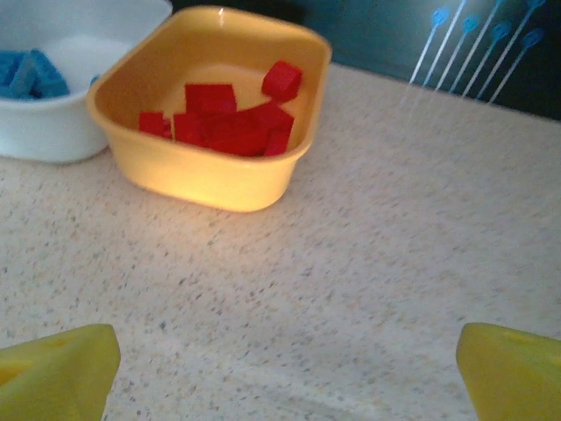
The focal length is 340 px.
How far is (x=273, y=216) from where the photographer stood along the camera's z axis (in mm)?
279

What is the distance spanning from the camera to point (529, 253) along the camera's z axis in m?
0.293

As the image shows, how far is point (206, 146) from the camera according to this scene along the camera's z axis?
266 mm

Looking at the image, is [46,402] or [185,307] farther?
[185,307]

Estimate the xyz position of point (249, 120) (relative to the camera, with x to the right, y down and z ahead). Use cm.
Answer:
(-2.6, -7.5, 27.7)

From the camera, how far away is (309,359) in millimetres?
208

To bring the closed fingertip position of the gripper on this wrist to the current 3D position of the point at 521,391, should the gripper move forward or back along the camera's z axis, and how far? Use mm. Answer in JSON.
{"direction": "back", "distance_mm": 23}

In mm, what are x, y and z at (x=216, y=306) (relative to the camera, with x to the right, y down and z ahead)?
(-42, 60, 222)

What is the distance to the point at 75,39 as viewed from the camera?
41.9 cm

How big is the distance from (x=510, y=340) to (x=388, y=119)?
1.183 ft

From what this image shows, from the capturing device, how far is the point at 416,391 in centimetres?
20.4

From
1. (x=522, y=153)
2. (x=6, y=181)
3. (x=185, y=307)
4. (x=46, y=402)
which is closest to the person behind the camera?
(x=46, y=402)

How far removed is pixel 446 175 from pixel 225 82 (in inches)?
10.39

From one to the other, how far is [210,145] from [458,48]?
35.8cm

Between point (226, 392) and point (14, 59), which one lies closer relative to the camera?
point (226, 392)

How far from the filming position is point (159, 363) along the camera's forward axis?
19.4 cm

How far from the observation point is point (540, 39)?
397mm

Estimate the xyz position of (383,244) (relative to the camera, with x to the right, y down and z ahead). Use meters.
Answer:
(0.082, 0.024, 0.276)

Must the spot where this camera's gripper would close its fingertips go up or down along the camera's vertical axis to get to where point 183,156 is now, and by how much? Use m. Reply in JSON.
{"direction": "up", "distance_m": 0.072}

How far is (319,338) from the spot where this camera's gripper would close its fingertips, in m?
0.134

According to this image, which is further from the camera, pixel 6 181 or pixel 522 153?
pixel 522 153

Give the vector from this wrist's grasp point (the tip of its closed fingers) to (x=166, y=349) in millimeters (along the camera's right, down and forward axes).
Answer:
(-69, 45, 107)

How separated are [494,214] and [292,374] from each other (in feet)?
0.806

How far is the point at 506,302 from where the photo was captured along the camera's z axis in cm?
25.6

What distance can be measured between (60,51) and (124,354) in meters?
0.384

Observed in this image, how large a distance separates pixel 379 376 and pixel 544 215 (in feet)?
0.826

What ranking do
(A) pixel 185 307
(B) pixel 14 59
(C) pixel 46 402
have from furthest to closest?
(B) pixel 14 59 > (A) pixel 185 307 > (C) pixel 46 402
